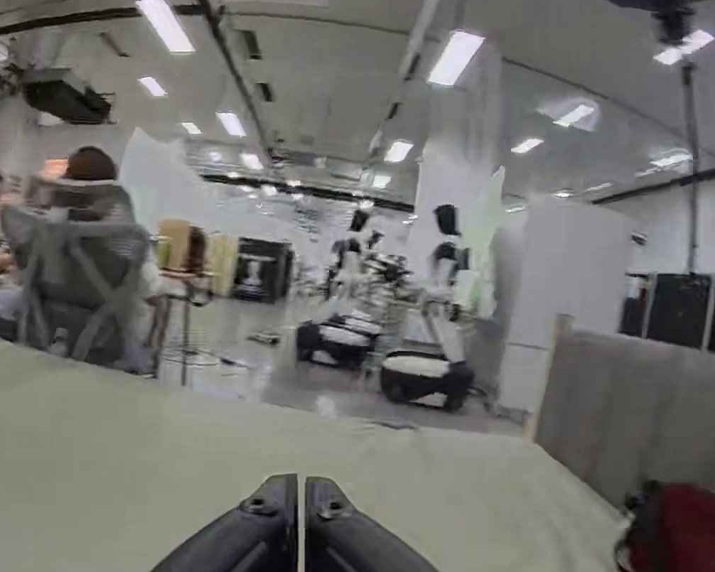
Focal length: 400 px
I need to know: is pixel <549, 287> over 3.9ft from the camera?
yes
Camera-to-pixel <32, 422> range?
The depth is 1.9ft.
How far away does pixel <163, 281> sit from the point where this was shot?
Close to 4.4ft.
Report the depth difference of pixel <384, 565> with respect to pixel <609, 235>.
Roughly -9.3ft.
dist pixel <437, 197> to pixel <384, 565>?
Straight line: 20.4ft.
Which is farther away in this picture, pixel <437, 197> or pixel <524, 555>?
Pixel <437, 197> is further away.
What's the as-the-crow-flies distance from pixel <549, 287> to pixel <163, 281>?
Looks like 8.8ft.
